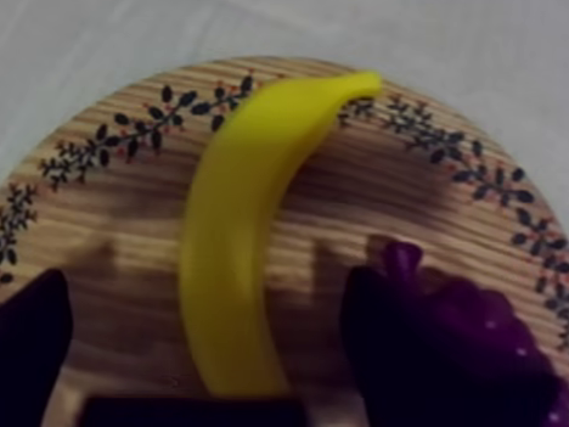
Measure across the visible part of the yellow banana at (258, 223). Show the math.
Actual size ≈ 12.4 cm
Endpoints: (208, 391), (303, 78)
Size in the image = √((303 - 208)² + (391 - 78)²) = 327 px
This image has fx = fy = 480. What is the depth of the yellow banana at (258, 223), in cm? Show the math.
Depth = focal length × actual size / size in the image = 480 × 12.4 / 327 = 18.2 cm
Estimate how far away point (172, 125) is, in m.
0.200
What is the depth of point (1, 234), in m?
0.200
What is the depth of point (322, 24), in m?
0.210
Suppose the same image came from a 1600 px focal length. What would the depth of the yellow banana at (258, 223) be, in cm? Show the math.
Depth = focal length × actual size / size in the image = 1600 × 12.4 / 327 = 60.7 cm
